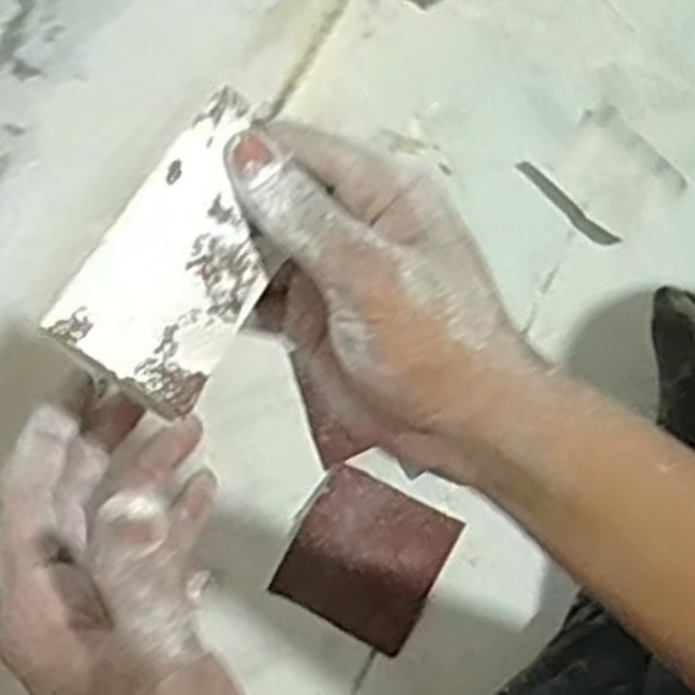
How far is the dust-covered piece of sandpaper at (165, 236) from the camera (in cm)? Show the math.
Opposite edges: (250, 107), (70, 352)
Actual size ≈ 9.9 cm
Size in pixels = √((250 − 70)² + (352 − 107)²) = 304 px
Focal length ≈ 1020 px
Distance from the camera = focal length × actual size / size in pixels = 1020 × 9.9 / 304 = 33.2 cm
